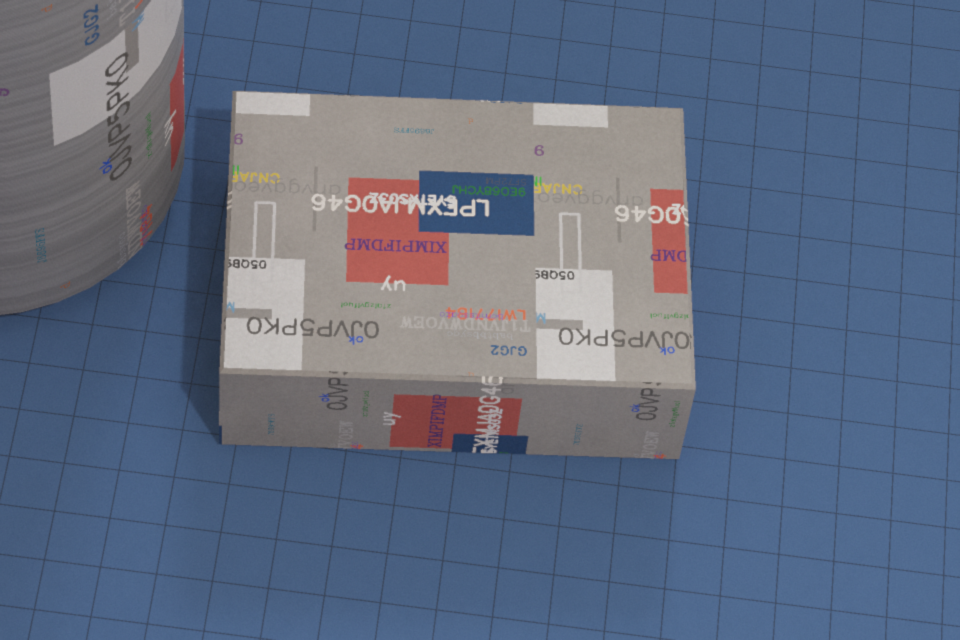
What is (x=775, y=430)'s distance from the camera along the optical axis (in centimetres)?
63.6

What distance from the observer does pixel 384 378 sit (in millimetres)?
605

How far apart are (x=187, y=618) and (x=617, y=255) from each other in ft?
0.346

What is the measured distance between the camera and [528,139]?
636 mm

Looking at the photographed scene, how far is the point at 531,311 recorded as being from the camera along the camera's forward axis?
24.20 inches

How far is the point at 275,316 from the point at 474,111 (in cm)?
6.1

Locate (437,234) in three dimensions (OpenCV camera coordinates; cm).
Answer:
(-0.8, -1.6, 62.3)

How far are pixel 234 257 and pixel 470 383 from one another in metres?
0.051

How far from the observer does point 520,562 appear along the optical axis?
61.7 cm

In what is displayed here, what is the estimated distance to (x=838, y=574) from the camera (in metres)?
0.620

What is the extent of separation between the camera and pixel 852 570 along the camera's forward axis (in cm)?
62.1

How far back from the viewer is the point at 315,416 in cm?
61.7

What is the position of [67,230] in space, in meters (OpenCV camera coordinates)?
(-0.077, -0.017, 0.616)

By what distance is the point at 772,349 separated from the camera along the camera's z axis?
0.646 metres

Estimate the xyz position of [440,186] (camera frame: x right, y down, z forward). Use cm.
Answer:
(-0.8, -2.5, 62.9)

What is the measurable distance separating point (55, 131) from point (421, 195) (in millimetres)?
76

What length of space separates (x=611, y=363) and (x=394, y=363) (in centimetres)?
4.0

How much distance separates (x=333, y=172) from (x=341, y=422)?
4.8 centimetres
